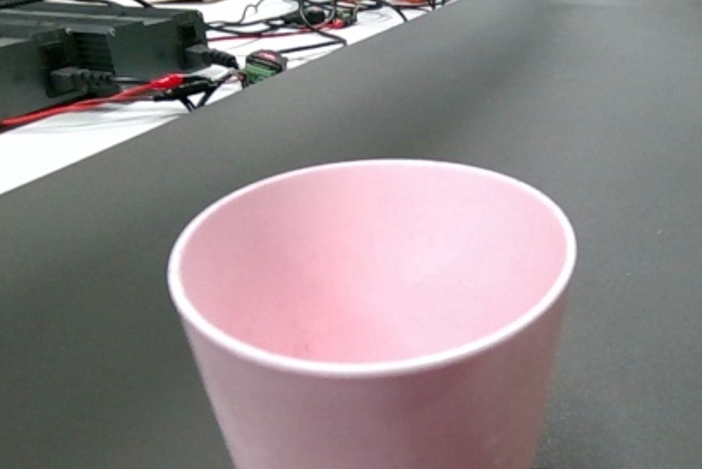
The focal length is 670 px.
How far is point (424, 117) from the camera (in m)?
0.479
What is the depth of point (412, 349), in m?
0.161
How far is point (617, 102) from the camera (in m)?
0.515
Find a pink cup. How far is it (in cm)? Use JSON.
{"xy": [371, 306], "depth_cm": 15.7}
